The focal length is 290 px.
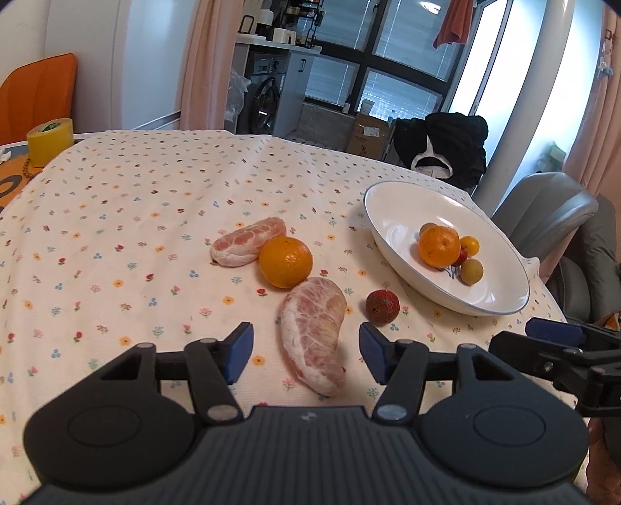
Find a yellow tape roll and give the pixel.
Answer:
(49,141)

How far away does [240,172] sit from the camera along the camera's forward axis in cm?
32.4

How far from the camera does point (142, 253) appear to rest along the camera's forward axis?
203 millimetres

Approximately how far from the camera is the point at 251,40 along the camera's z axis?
44.64 inches

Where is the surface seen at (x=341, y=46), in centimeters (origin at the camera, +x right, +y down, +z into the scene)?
(30.7, -195.6, 211.9)

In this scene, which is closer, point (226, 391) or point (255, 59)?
point (226, 391)

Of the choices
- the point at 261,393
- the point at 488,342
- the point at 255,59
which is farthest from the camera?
the point at 255,59

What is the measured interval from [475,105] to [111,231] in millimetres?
2010

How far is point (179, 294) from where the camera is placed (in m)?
0.184

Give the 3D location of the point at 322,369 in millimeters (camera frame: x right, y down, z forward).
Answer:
(8, 62, 156)

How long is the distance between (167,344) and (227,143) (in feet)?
1.047

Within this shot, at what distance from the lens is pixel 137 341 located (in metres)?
0.150

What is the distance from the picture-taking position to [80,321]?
14.4 centimetres

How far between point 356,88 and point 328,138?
22.35 inches

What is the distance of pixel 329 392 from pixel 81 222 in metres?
0.256

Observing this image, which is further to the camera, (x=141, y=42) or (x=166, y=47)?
(x=166, y=47)

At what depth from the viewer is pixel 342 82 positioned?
7.736 feet

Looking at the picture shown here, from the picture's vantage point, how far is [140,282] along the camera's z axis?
18.2 cm
